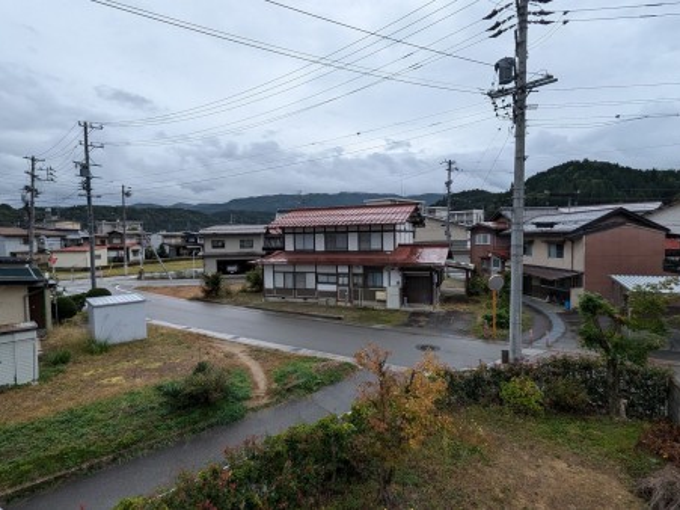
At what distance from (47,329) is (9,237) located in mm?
47501

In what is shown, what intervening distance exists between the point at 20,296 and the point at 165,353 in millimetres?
7185

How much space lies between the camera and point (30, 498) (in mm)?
8089

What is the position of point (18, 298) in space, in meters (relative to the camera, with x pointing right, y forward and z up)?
(-14.43, 18.13, -1.93)

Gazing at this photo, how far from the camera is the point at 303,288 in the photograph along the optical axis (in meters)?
31.6

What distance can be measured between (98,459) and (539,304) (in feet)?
95.6

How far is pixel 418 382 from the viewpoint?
25.0 ft

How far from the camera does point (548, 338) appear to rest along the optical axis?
2089 cm

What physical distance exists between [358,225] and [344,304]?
575cm

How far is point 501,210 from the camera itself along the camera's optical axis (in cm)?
4208

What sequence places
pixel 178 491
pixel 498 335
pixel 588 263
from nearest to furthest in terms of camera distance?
1. pixel 178 491
2. pixel 498 335
3. pixel 588 263

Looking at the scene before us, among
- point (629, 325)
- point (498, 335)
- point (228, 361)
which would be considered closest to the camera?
point (629, 325)

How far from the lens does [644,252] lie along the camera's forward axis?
93.7 ft

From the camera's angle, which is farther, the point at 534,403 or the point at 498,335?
the point at 498,335

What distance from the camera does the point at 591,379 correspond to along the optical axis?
41.0 ft

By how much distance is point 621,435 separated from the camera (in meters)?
10.9

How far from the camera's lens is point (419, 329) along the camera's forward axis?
74.1 ft

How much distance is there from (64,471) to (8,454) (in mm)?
1654

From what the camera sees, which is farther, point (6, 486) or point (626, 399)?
point (626, 399)

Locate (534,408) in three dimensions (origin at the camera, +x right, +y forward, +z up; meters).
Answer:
(5.55, 11.93, -4.38)

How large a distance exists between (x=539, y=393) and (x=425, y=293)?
1646 centimetres

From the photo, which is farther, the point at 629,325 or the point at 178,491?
the point at 629,325

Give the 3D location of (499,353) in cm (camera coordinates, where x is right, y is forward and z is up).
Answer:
(696, 1816, -432)
